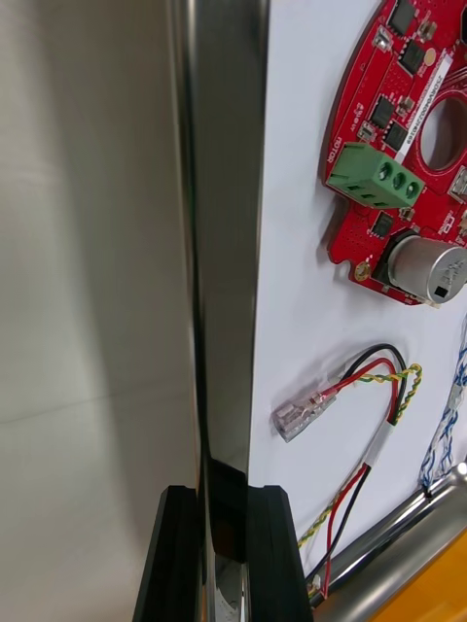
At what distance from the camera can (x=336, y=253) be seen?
0.144 meters

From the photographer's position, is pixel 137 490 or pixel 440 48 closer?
pixel 440 48

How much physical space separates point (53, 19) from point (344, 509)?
301 mm

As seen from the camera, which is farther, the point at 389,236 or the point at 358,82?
the point at 389,236

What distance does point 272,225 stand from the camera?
0.131 m

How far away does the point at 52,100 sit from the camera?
8.5cm

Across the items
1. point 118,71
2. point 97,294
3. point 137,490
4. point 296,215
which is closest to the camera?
point 118,71

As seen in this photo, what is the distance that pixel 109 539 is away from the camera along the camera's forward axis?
15.9 centimetres

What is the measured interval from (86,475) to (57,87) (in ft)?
0.401

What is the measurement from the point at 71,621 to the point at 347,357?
0.176 metres

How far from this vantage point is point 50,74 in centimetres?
8.3

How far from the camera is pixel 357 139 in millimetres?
125

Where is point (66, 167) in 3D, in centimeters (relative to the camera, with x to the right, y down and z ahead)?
(-3.8, -3.5, 9.2)

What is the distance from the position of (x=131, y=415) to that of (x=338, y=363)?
99 mm

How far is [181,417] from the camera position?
14.7cm

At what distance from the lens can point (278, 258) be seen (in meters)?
0.138

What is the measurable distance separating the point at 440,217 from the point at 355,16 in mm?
85

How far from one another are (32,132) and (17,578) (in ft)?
0.524

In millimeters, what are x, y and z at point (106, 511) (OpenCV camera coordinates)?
(-47, 80, 151)

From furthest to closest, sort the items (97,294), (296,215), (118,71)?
1. (296,215)
2. (97,294)
3. (118,71)

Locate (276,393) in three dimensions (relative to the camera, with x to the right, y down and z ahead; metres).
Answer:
(0.023, 0.037, 0.172)

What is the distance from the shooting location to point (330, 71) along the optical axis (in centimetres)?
11.4

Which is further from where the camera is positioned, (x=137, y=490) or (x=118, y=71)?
(x=137, y=490)
